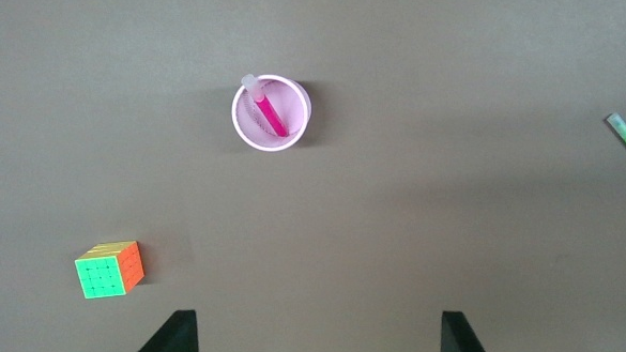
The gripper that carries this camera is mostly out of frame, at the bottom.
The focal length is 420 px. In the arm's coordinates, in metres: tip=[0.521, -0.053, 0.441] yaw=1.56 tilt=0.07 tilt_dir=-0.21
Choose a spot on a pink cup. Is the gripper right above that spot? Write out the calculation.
Pink cup: pixel (243, 123)
Spot straight below the gripper: (343, 173)
Gap right in the picture ≈ -0.121 m
Gap up in the picture ≈ 0.077 m
Picture right, in the arm's axes = (cos(yaw), sin(yaw)) = (cos(1.56), sin(1.56)) = (0.011, 1.000)
Picture up, in the arm's axes = (-sin(yaw), cos(yaw)) = (-1.000, 0.011)
Move = gap right × picture right + gap up × picture up = -0.121 × (0.011, 1.000) + 0.077 × (-1.000, 0.011) = (-0.078, -0.120) m
Goal = tip + move = (0.521, -0.053) + (-0.078, -0.120) = (0.443, -0.173) m
Length of the move = √((-0.078)² + (-0.120)²) = 0.143 m
Lined up (within 0.02 m)? 0.143 ≥ 0.02, so no
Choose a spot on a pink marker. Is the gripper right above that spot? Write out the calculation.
Pink marker: pixel (272, 115)
Spot straight below the gripper: (343, 173)
Gap right in the picture ≈ -0.087 m
Gap up in the picture ≈ 0.086 m
Picture right, in the arm's axes = (cos(yaw), sin(yaw)) = (cos(1.56), sin(1.56)) = (0.011, 1.000)
Picture up, in the arm's axes = (-sin(yaw), cos(yaw)) = (-1.000, 0.011)
Move = gap right × picture right + gap up × picture up = -0.087 × (0.011, 1.000) + 0.086 × (-1.000, 0.011) = (-0.087, -0.086) m
Goal = tip + move = (0.521, -0.053) + (-0.087, -0.086) = (0.434, -0.139) m
Length of the move = √((-0.087)² + (-0.086)²) = 0.122 m
Lined up (within 0.02 m)? 0.122 ≥ 0.02, so no
